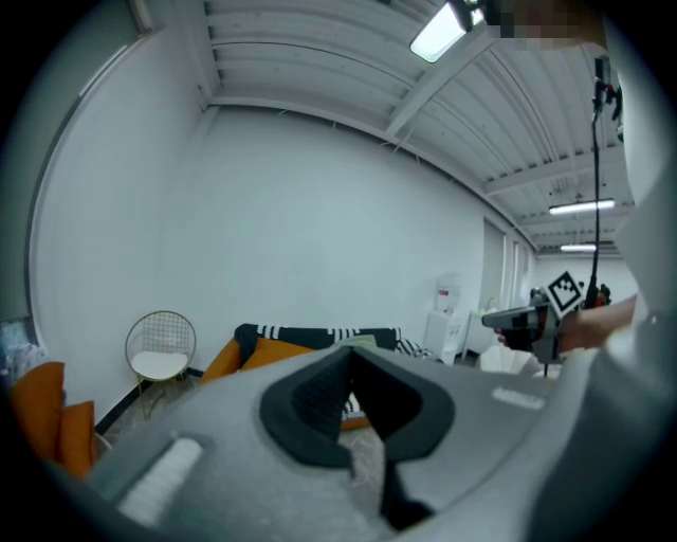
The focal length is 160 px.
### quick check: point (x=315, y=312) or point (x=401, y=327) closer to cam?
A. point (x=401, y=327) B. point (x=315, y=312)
B

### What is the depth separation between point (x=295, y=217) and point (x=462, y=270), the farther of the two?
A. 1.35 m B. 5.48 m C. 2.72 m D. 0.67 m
D

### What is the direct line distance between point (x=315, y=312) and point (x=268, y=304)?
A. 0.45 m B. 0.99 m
A

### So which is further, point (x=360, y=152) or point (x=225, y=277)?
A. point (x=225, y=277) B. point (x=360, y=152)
B

